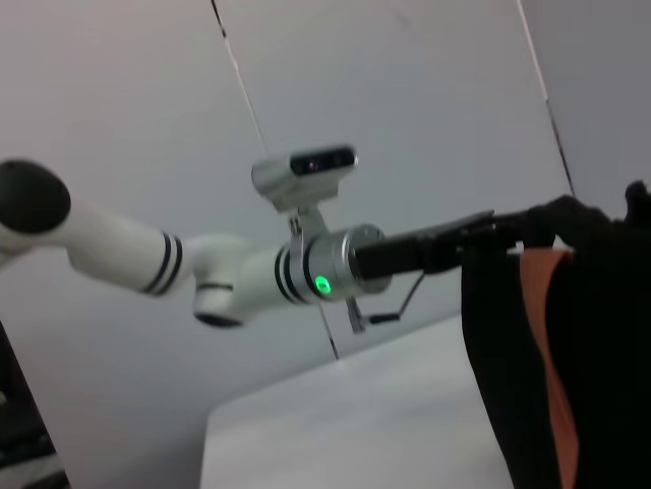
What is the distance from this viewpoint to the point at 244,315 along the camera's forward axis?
1.966 feet

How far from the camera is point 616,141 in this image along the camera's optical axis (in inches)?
32.11

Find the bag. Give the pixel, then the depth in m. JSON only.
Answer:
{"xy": [600, 346], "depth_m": 0.302}

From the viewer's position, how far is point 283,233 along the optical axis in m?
0.856

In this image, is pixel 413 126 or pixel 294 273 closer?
pixel 294 273

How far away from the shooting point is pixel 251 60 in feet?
2.714

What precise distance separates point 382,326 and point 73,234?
496 millimetres

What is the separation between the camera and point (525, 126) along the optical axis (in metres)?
0.902

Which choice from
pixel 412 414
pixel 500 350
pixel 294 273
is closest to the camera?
pixel 500 350

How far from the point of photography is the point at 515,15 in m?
0.880

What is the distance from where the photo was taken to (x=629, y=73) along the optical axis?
770 millimetres

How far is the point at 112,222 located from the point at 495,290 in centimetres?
34.8

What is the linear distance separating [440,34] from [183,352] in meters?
0.570

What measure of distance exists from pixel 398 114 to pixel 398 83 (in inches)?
1.70

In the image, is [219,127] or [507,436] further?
[219,127]

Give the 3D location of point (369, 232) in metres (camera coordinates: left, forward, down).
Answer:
(-0.031, 0.509, -0.011)

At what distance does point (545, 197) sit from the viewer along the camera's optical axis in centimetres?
92.0

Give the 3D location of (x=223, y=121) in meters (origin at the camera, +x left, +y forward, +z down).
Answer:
(0.147, 0.828, -0.166)
